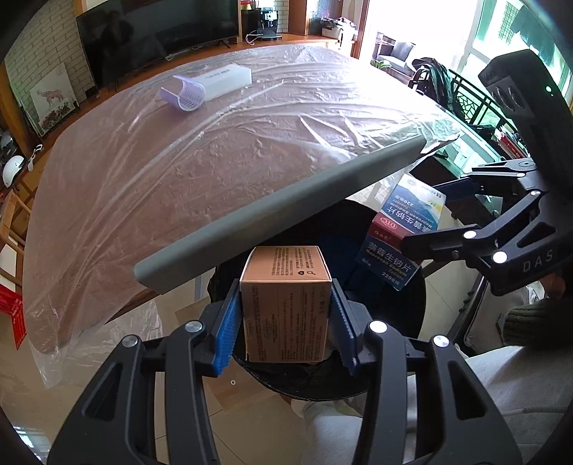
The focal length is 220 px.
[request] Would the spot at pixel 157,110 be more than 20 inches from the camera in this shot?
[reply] No.
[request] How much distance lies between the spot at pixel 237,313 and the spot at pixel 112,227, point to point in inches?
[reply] 5.5 inches.
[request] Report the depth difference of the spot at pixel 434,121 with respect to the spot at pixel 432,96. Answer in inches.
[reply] -40.6 inches.
